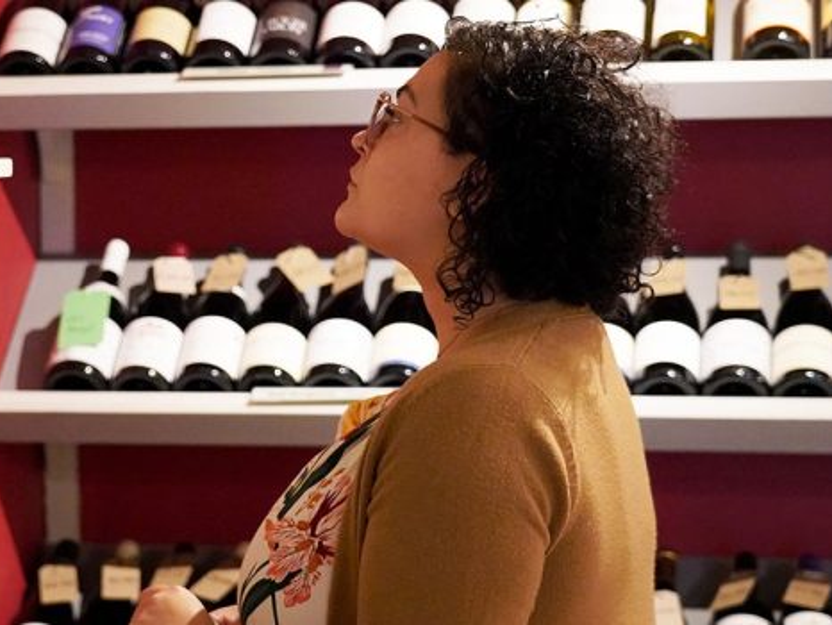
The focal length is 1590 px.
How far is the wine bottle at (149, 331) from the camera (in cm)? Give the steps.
Edge pixels: (171, 255), (140, 390)
Physical span: about 22.5 cm
Span in the image = sqrt((171 - 140)^2 + (390 - 255)^2) = 139 px
Distance = focal length * physical span / span in the image = 1590 * 22.5 / 139 = 257.4 cm
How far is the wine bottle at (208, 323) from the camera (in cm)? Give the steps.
Edge pixels: (232, 252), (206, 391)
Physical span: about 22.8 cm
Span in the image = sqrt((232 - 206)^2 + (391 - 252)^2) = 141 px
Distance = focal length * physical span / span in the image = 1590 * 22.8 / 141 = 257.1 cm
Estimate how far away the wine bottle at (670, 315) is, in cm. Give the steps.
Edge pixels: (672, 252), (665, 395)
Physical span: about 22.3 cm
Span in the image = sqrt((672 - 665)^2 + (395 - 252)^2) = 143 px
Distance = focal length * physical span / span in the image = 1590 * 22.3 / 143 = 248.0 cm
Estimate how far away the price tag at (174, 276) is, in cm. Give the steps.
Edge pixels: (152, 276), (196, 276)
Physical span: about 7.3 cm
Span in the image = 196 - 152 = 44 px
Distance = focal length * physical span / span in the image = 1590 * 7.3 / 44 = 263.8 cm
